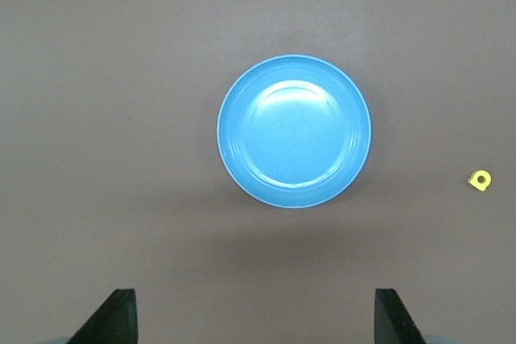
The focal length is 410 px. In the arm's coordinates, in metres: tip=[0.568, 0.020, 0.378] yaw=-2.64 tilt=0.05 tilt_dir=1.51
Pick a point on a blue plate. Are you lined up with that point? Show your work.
Blue plate: at (295, 146)
Spot straight below the gripper: (281, 155)
Error right in the image ≈ 0.018 m
Error up in the image ≈ 0.010 m
Image right, in the arm's axes = (cos(yaw), sin(yaw)) = (cos(-2.64), sin(-2.64)) = (-0.877, -0.481)
Image up, in the arm's axes = (-sin(yaw), cos(yaw)) = (0.481, -0.877)
Move = error right * image right + error up * image up = 0.018 * (-0.877, -0.481) + 0.010 * (0.481, -0.877) = (-0.011, -0.017) m
Target = tip + move = (0.568, 0.020) + (-0.011, -0.017) = (0.557, 0.003) m
Length of the move = sqrt((-0.011)^2 + (-0.017)^2) = 0.02025 m
Lined up (within 0.02 m)? 0.02025 >= 0.02, so no
